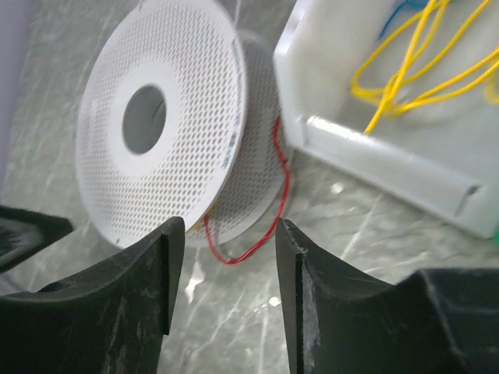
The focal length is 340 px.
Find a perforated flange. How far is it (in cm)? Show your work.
Pixel: (253, 185)
Endpoints: (240, 234), (270, 48)
Apparent span = √((270 − 240)² + (234 − 48)²) = 188 px
True span ≈ 15.2 cm
Distance from the camera = focal length × true span / apparent span = 340 × 15.2 / 188 = 27.5 cm
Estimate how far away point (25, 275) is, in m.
0.51
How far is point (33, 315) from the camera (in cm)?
4.4
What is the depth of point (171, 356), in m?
0.31
